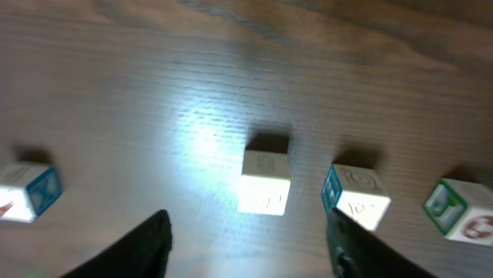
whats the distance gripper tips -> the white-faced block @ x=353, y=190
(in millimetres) Distance is 89 millimetres.
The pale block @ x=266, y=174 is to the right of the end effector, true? Yes
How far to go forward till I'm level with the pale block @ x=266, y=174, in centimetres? About 6 centimetres.
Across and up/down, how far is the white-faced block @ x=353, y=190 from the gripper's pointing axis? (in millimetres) The gripper should go 67 millimetres to the right and 22 millimetres down.
